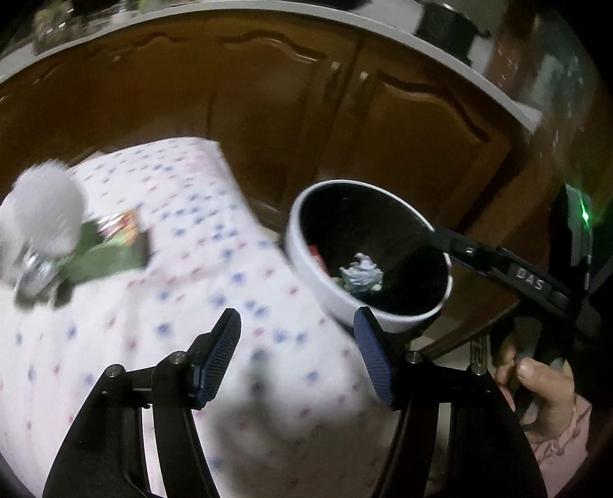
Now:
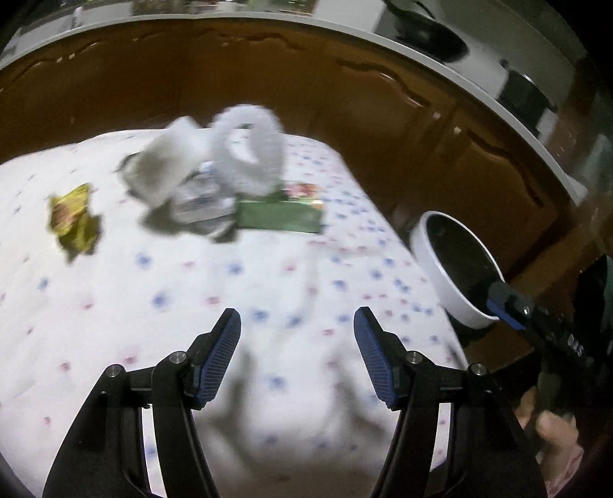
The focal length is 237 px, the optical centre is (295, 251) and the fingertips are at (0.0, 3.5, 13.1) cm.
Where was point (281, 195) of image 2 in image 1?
[98, 238]
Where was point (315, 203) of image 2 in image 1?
[130, 235]
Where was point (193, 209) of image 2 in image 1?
[28, 284]
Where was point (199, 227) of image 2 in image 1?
[44, 295]
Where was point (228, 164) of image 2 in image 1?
[34, 232]
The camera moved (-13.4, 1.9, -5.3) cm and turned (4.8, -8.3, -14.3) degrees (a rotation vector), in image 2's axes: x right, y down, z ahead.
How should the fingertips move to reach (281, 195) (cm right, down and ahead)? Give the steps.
In image 1: (98, 238)
Lens distortion: too large to triangulate
Depth by eye ~ 23.6 cm
Right of the camera = (x - centre x) * depth / focal length = (281 - 295) * 23.6 / 237 = -1.4 cm
Down from the camera = (y - centre y) * depth / focal length = (195 - 251) * 23.6 / 237 = -5.6 cm
From the fingertips = (right, down, depth) - fingertips = (-1.4, -5.6, 23.6) - (0.0, 3.5, 13.1) = (-1.4, -9.1, 10.5) cm
Between the fingers? no
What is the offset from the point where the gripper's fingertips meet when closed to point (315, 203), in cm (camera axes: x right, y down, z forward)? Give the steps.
In image 1: (130, 235)
Lens distortion: too large to triangulate
Depth by eye ~ 24.0 cm
Right of the camera ~ 2.1 cm
Down from the camera ~ -5.0 cm
From the fingertips = (right, down, depth) - fingertips = (2.1, -5.0, 24.0) - (0.0, 3.5, 13.1) = (2.1, -8.5, 10.9) cm
Between the fingers? no
